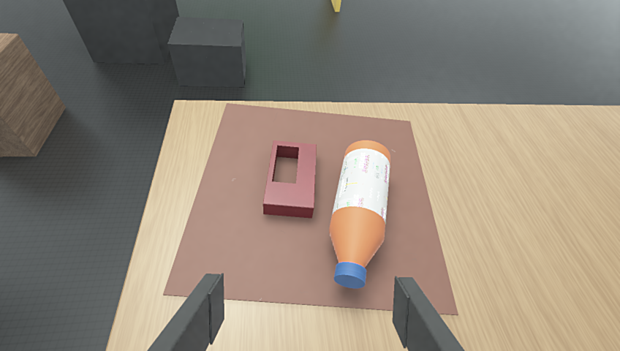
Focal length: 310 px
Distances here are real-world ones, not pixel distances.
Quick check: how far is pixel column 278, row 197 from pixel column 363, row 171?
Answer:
around 4.0 inches
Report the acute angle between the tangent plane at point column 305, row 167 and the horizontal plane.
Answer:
around 0 deg
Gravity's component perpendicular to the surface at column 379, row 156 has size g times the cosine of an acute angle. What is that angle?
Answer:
around 20 deg
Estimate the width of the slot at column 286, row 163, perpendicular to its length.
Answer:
around 1.1 inches
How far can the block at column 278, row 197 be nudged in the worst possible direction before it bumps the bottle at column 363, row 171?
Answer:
around 0.9 inches
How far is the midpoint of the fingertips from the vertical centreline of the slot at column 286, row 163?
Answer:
around 8.4 inches
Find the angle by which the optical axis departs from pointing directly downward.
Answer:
around 39 deg
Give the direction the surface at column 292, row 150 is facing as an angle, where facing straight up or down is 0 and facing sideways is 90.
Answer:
around 88 deg
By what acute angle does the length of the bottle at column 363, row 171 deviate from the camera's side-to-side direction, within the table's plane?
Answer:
around 77 deg
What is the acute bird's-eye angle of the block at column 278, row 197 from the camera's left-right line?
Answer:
around 88 deg
